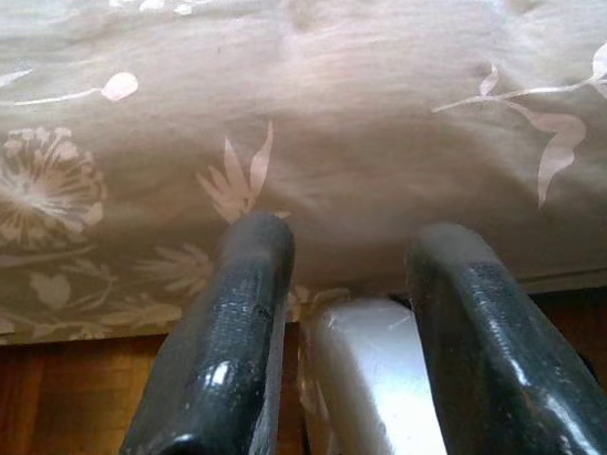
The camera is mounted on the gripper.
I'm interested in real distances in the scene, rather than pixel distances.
Measured point to point, the spot at <251, 64> and the spot at <82, 0> are 12.8 cm apart.
Depth-wise, of the spot at <377, 187> and the spot at <254, 267>, the nearer is the spot at <254, 267>.
The camera depth at the spot at <251, 64> is 26.8 cm.
The distance from the camera to the spot at <82, 0> is 29.2 cm.
The distance from the camera to the spot at <197, 78> comes out to 26.6 cm.
In camera coordinates, the spot at <59, 140> has a depth of 26.3 cm.
